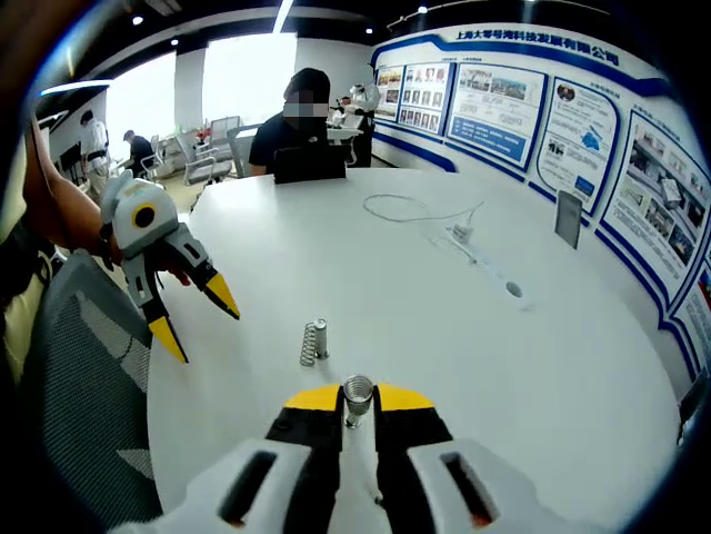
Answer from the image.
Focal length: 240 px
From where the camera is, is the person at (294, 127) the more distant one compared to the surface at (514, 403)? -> yes
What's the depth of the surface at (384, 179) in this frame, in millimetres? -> 746
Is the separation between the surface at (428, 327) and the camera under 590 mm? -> yes
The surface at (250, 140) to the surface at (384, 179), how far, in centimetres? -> 83.5
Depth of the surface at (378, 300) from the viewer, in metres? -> 0.323
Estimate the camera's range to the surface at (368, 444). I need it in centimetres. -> 17.8
